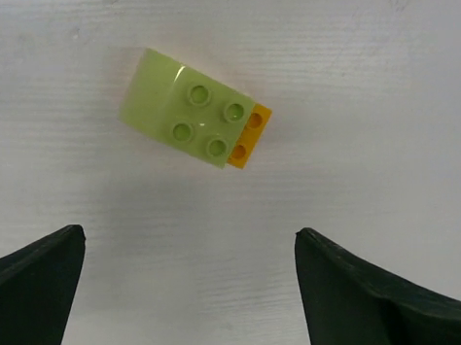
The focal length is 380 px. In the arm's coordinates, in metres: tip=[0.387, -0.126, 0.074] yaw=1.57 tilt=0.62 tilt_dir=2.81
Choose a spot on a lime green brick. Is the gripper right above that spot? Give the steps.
Lime green brick: pixel (177, 105)
Spot straight below the gripper: (167, 194)
Error right in the picture ≈ 0.000 m
Error up in the picture ≈ 0.048 m
Picture right, in the arm's axes = (cos(yaw), sin(yaw)) = (cos(1.57), sin(1.57)) = (0.001, 1.000)
Picture up, in the arm's axes = (-sin(yaw), cos(yaw)) = (-1.000, 0.001)
Move = error right × picture right + error up × picture up = 0.000 × (0.001, 1.000) + 0.048 × (-1.000, 0.001) = (-0.048, 0.000) m
New position = tip + move = (0.387, -0.126) + (-0.048, 0.000) = (0.339, -0.126) m
Length of the move = √((-0.048)² + 0.000²) = 0.048 m
Lined up (within 0.02 m)? 0.048 ≥ 0.02, so no
